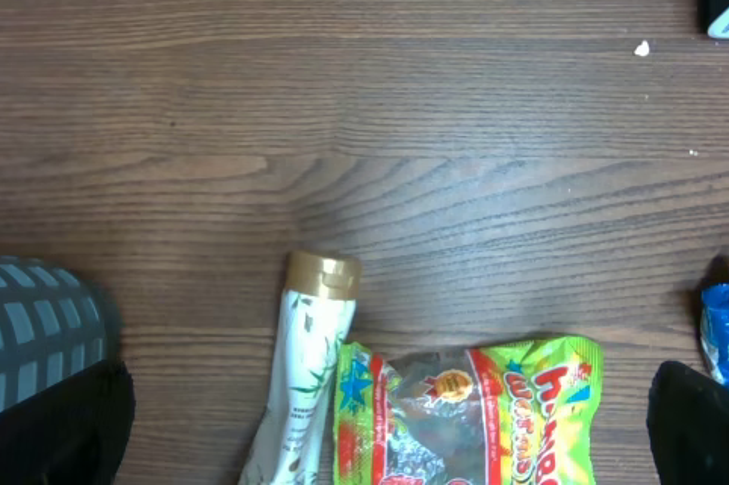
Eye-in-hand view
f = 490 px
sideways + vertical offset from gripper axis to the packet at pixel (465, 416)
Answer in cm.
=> 5.0 cm to the right, 17.5 cm down
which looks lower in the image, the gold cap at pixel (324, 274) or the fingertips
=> the fingertips
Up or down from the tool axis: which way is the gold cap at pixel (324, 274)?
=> down
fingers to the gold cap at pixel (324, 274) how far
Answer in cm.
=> 21.1 cm
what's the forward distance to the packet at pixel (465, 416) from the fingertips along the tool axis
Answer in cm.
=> 14.8 cm
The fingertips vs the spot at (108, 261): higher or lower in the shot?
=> lower
